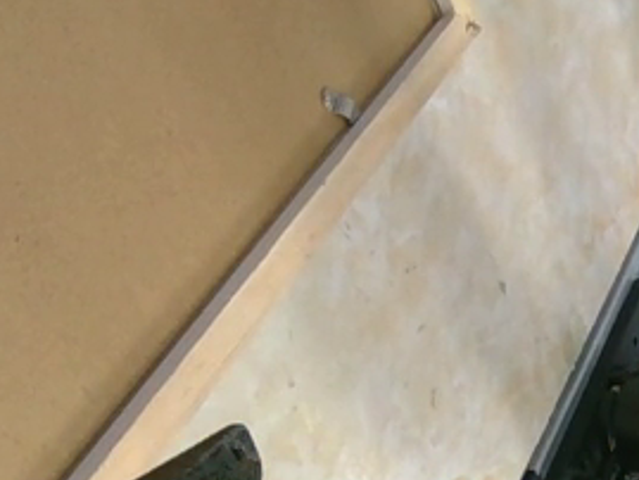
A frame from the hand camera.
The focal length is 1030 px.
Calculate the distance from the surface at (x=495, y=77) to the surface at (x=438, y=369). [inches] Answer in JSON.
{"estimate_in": 6.0}

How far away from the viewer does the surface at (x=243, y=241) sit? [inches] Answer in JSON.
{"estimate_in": 14.5}

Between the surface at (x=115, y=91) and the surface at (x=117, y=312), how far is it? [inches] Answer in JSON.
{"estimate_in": 2.6}

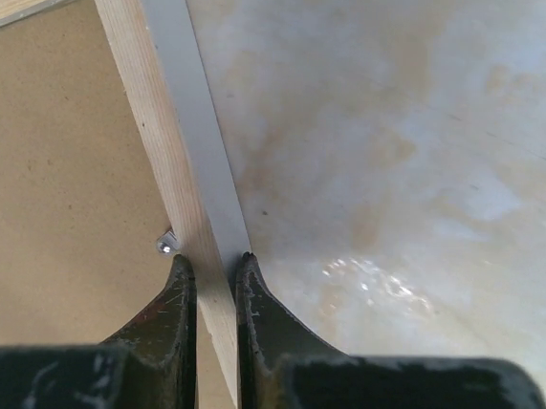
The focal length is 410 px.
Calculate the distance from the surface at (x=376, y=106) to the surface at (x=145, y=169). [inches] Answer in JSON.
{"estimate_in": 3.3}

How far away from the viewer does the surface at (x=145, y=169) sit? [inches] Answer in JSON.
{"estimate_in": 5.8}

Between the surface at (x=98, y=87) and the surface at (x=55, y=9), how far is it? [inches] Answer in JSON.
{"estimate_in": 1.1}

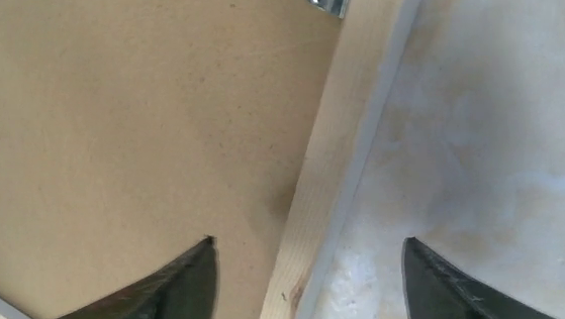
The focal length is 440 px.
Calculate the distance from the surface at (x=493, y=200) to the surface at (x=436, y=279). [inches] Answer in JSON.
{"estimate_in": 1.9}

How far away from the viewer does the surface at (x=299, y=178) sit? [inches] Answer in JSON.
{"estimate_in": 6.6}

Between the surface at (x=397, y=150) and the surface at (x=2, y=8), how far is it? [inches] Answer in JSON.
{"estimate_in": 7.6}

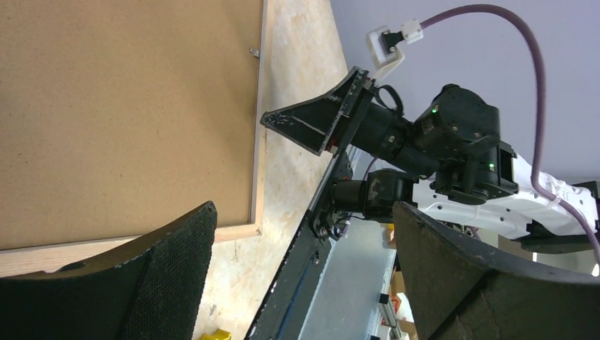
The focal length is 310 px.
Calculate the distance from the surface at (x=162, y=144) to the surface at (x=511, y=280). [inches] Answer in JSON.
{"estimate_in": 10.9}

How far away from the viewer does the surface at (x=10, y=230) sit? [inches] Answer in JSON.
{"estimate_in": 7.3}

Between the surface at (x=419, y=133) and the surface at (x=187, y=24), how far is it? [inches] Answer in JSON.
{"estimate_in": 10.1}

